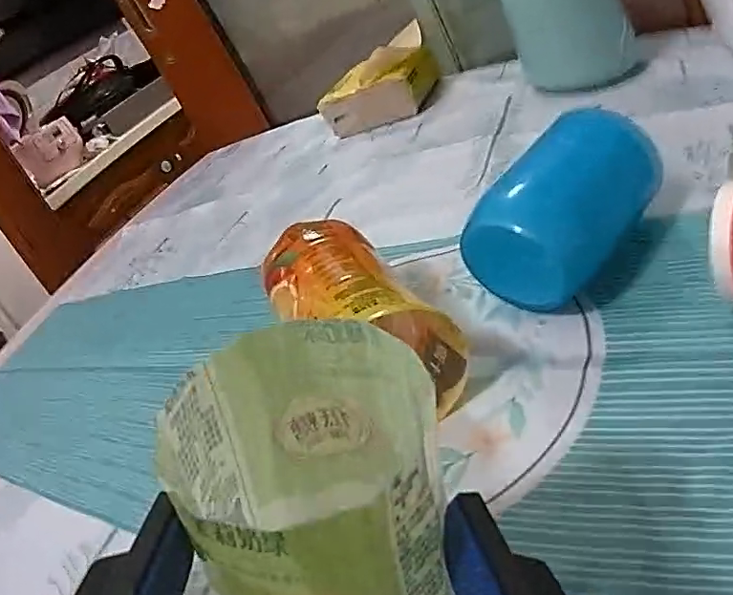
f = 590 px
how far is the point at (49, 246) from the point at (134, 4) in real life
about 75.1cm

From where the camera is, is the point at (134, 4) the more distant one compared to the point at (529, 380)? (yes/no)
yes

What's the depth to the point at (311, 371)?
about 11.3cm

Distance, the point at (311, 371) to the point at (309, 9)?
about 72.2cm

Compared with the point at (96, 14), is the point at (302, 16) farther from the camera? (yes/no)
no

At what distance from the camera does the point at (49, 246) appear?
about 129.2cm

